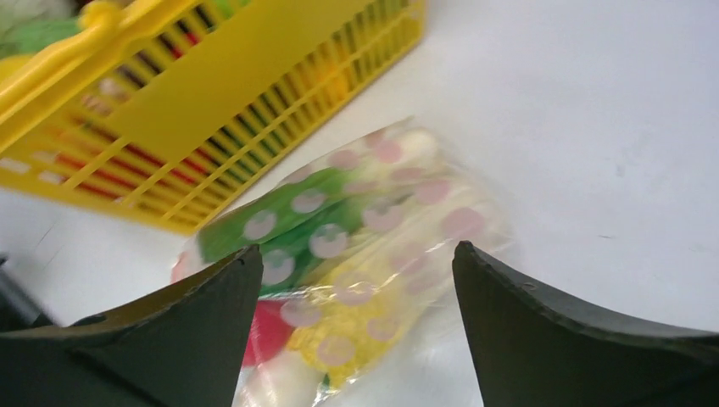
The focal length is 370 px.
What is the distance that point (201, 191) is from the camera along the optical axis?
373 mm

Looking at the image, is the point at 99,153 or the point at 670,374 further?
the point at 99,153

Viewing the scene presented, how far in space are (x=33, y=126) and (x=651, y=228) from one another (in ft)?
1.529

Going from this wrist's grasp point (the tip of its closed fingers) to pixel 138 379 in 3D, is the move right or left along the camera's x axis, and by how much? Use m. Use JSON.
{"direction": "left", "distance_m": 0.040}

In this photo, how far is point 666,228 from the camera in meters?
0.313

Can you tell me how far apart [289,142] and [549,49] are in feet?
1.025

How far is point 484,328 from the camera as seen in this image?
0.114 m

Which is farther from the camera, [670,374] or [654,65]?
[654,65]

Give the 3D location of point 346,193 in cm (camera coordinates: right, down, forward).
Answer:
(-1.1, -1.0, 28.1)

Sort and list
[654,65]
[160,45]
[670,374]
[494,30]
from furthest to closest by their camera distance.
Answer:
[494,30], [654,65], [160,45], [670,374]

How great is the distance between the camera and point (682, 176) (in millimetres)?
325

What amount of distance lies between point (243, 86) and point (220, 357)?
265mm

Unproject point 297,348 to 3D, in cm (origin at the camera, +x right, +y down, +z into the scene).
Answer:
(-4.4, 9.9, 25.4)

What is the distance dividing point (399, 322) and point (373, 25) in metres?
0.293

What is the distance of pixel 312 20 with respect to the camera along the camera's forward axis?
1.036ft

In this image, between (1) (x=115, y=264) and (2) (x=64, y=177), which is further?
(1) (x=115, y=264)

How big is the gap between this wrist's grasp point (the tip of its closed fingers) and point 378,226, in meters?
0.114

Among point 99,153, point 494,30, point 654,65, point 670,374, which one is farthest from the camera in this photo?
point 494,30

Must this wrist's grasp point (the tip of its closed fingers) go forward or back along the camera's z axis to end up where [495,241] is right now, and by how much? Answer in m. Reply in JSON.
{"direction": "forward", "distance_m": 0.091}

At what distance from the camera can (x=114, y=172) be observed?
289 millimetres

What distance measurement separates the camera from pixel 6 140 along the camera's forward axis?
0.710ft

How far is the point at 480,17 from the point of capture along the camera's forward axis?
45.0cm

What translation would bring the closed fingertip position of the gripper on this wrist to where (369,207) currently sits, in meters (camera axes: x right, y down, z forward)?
(0.008, -0.017, 0.121)

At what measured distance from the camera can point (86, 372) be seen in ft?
0.179

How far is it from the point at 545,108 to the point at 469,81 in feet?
0.289

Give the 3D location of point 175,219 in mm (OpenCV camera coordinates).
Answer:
(-193, 13, 381)

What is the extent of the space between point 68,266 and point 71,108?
327 mm
